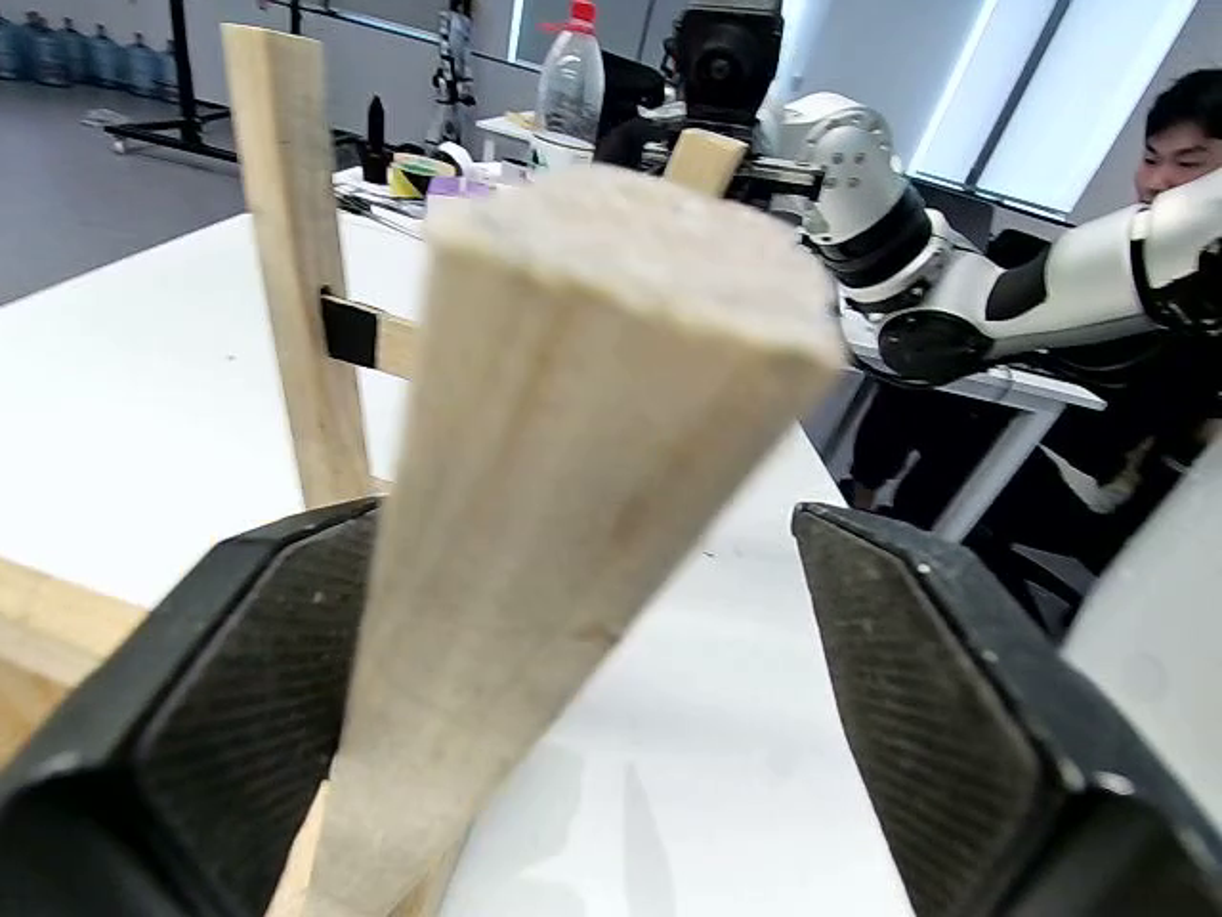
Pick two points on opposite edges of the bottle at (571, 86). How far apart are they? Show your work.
Physical span ~ 8.0 cm
Endpoints: (539, 82), (601, 90)
Apparent span = sqrt((601 - 539)**2 + (90 - 82)**2) = 63 px
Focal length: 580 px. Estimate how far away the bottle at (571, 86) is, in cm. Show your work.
Distance from the camera = focal length * physical span / apparent span = 580 * 8.0 / 63 = 73.7 cm
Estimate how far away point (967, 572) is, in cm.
6.5
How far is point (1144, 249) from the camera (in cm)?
30.0
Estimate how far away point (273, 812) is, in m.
0.063
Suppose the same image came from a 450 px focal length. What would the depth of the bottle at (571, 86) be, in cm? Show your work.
Distance from the camera = focal length * physical span / apparent span = 450 * 8.0 / 63 = 57.1 cm
